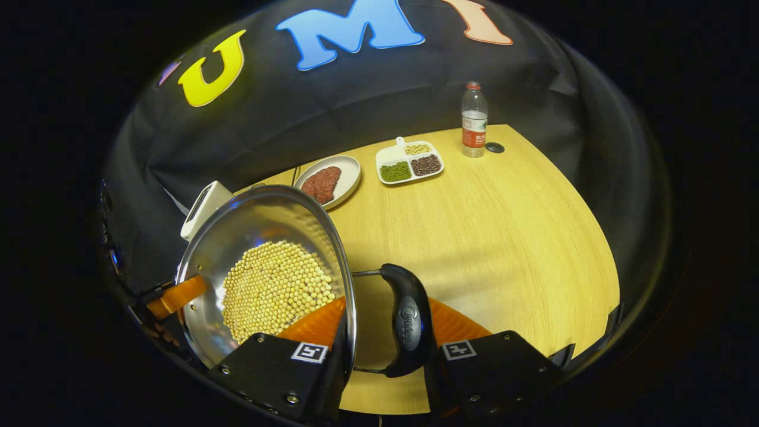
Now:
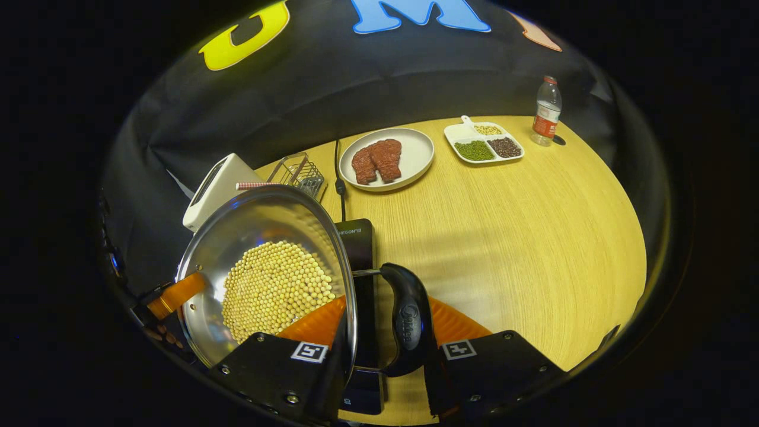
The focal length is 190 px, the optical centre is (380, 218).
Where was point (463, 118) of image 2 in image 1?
[398, 140]
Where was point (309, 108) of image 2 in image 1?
[271, 142]
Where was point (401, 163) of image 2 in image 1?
[336, 188]
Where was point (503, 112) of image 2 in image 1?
[440, 127]
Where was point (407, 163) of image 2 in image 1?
[340, 188]
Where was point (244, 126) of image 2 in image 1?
[223, 156]
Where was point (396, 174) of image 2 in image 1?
[329, 197]
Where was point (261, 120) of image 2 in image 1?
[236, 152]
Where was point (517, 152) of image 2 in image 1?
[436, 168]
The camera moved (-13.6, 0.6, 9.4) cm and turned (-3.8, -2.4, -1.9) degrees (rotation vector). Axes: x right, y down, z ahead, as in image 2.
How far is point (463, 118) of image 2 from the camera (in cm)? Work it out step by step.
Match in image 1: (398, 140)
Lens distortion: too large to triangulate
Depth ≈ 40.2 cm
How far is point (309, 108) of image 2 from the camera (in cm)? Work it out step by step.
Match in image 1: (271, 142)
Lens distortion: too large to triangulate
Depth ≈ 41.0 cm
